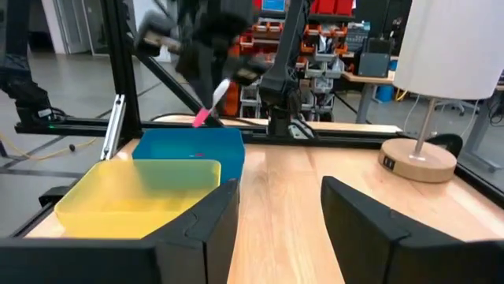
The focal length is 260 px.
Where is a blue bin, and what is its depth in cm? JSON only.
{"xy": [193, 150], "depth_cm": 51.2}
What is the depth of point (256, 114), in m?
2.312
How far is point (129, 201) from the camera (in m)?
0.398
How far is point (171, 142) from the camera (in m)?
0.504
